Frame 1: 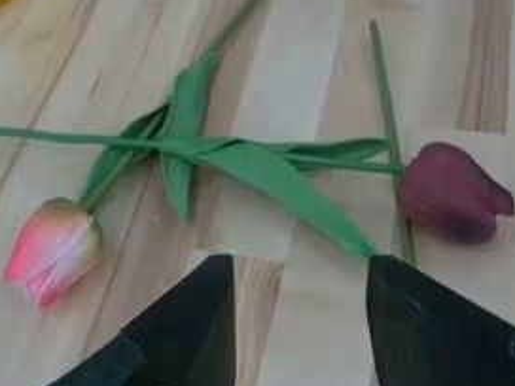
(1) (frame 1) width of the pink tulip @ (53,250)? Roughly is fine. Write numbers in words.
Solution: four centimetres
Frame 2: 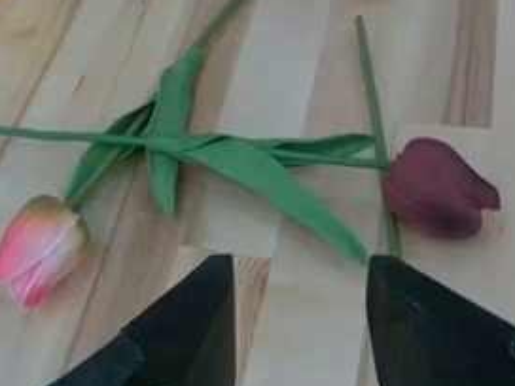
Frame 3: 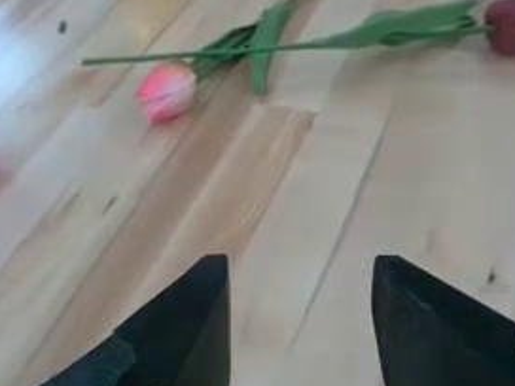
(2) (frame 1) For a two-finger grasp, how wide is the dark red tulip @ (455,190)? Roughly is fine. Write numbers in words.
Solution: four centimetres
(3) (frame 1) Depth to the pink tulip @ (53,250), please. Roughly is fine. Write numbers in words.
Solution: twenty-six centimetres
